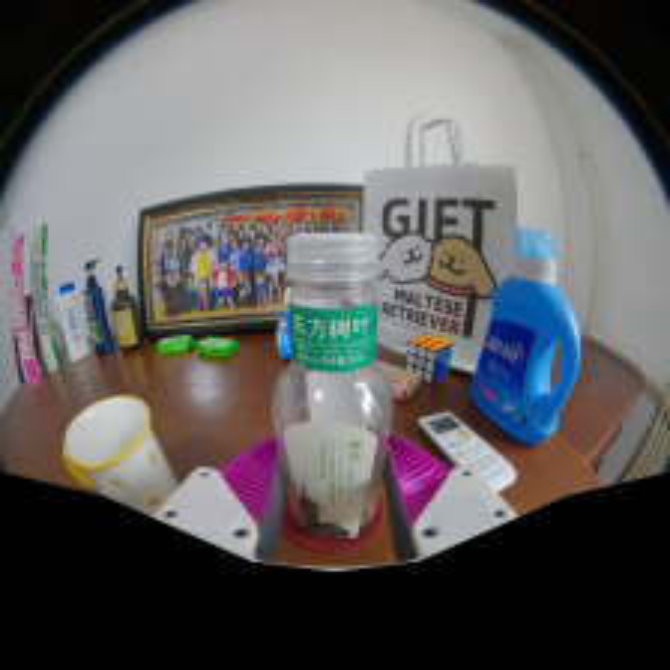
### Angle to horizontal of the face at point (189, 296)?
about 80°

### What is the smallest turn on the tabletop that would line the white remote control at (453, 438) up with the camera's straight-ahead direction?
about 16°

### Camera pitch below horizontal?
about 21°

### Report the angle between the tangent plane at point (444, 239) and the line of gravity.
about 2°

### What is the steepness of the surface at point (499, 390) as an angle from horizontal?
about 87°

